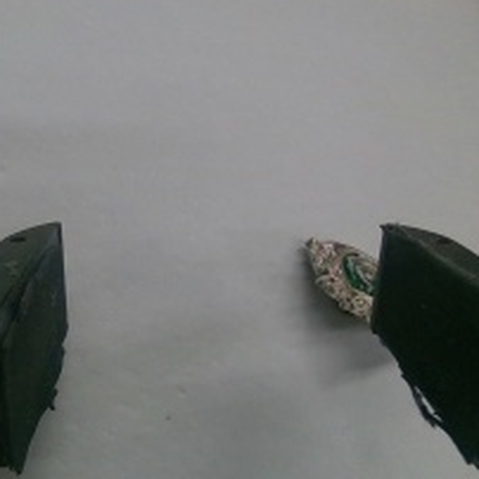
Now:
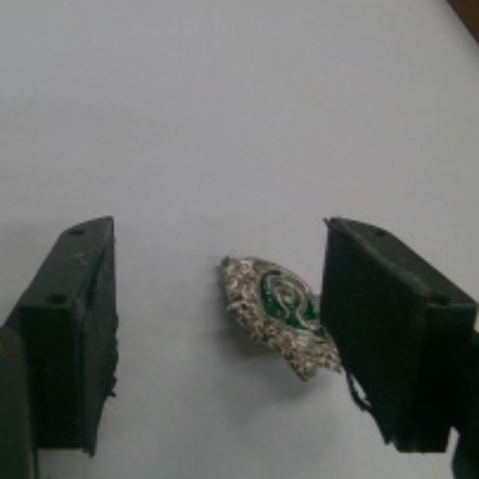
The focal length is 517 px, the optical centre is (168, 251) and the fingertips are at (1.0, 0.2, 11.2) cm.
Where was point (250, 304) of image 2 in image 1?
[336, 278]
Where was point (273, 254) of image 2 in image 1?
[350, 240]
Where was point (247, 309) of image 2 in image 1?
[334, 281]
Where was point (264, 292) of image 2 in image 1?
[347, 269]
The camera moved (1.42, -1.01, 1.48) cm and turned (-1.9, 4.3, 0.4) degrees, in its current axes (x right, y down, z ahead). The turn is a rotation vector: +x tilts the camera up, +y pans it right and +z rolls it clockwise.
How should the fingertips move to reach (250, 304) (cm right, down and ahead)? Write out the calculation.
In image 1: (336, 278)
Lens distortion: small
Corrected for the turn = (336, 278) rotated by (1.9, -4.3, -0.4) degrees = (294, 259)
Parallax in y = 259 − 304 = -45 px
Pixels from centre = 259 − 251 = 8 px
Depth = (focal length × move down − pixels from centre × move ahead) ÷ parallax = (517 × (-1.01) − 8 × 1.48) ÷ (-45) = (-522.17 − 11.84) ÷ (-45) = -534.01 ÷ (-45) = 11.9 cm
Right of the camera = (x − centre x) × depth ÷ focal length = (250 − 168) × 11.9 ÷ 517 = 1.9 cm
Down from the camera = (y − centre y) × depth ÷ focal length = (304 − 251) × 11.9 ÷ 517 = 1.2 cm
From the fingertips = (right, down, depth) − fingertips = (1.9, 1.2, 11.9) − (1.0, 0.2, 11.2) = (0.9, 1.0, 0.7) cm
Is that point where the fingertips would close? maybe
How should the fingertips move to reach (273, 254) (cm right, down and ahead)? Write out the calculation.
In image 1: (350, 240)
Lens distortion: small
Corrected for the turn = (350, 240) rotated by (1.9, -4.3, -0.4) degrees = (307, 222)
Parallax in x = 307 − 273 = 34 px
Pixels from centre = 307 − 168 = 139 px
Depth = (focal length × move right − pixels from centre × move ahead) ÷ parallax = (517 × 1.42 − 139 × 1.48) ÷ 34 = (734.14 − 205.72) ÷ 34 = 528.42 ÷ 34 = 15.5 cm
Right of the camera = (x − centre x) × depth ÷ focal length = (273 − 168) × 15.5 ÷ 517 = 3.1 cm
Down from the camera = (y − centre y) × depth ÷ focal length = (254 − 251) × 15.5 ÷ 517 = 0.1 cm
From the fingertips = (right, down, depth) − fingertips = (3.1, 0.1, 15.5) − (1.0, 0.2, 11.2) = (2.1, -0.1, 4.3) cm
Is that point where the fingertips would close? no
